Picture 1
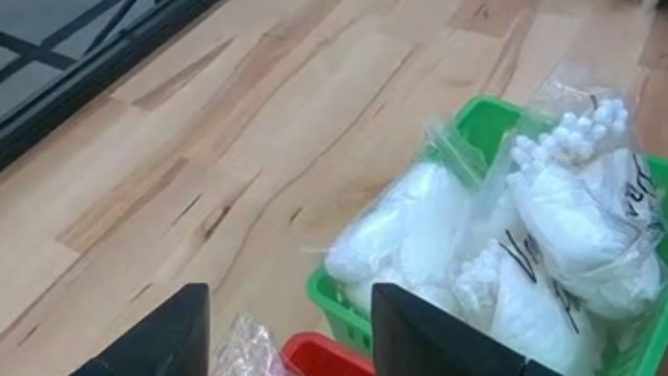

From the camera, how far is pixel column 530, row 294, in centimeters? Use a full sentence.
Along the camera's viewing axis, pixel column 530, row 294 is 21.9 cm out.

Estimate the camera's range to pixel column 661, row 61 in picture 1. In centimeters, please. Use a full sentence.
In camera coordinates, pixel column 661, row 61 in picture 1 has a depth of 43.8 cm.

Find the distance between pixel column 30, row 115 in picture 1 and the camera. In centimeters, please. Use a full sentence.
Relative to the camera, pixel column 30, row 115 in picture 1 sits at a depth of 36.4 cm.

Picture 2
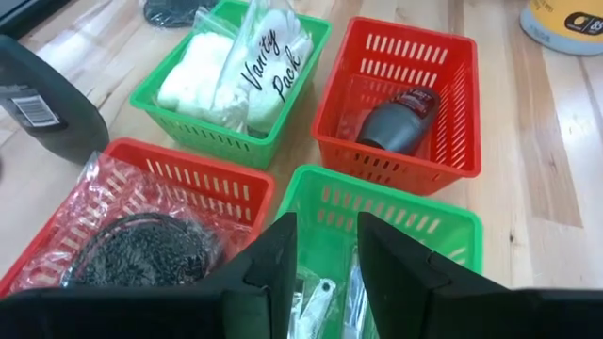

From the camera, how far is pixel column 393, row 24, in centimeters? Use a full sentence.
The camera sees pixel column 393, row 24 at a depth of 27.7 cm.

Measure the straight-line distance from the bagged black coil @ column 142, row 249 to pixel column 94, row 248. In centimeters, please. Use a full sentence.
The vector from the bagged black coil @ column 142, row 249 to pixel column 94, row 248 has a length of 2.6 cm.

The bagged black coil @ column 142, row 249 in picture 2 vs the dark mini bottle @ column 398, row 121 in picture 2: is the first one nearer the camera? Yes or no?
yes

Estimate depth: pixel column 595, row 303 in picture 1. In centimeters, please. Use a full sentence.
Pixel column 595, row 303 in picture 1 is at a depth of 22.9 cm.

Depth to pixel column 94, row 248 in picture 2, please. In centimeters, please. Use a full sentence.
The camera sees pixel column 94, row 248 in picture 2 at a depth of 17.3 cm.

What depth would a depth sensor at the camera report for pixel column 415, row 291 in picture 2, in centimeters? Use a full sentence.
Seen from the camera, pixel column 415, row 291 in picture 2 lies at a depth of 6.4 cm.

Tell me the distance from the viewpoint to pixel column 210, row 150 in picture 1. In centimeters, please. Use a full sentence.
Along the camera's viewing axis, pixel column 210, row 150 in picture 1 is 36.8 cm out.

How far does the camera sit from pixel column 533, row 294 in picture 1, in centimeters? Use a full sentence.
The camera sees pixel column 533, row 294 in picture 1 at a depth of 22.0 cm.

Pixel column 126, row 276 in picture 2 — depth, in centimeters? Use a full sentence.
Judging by eye, pixel column 126, row 276 in picture 2 is 16.8 cm from the camera.

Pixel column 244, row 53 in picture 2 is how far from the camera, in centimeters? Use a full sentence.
The distance between the lens and pixel column 244, row 53 in picture 2 is 19.3 cm.

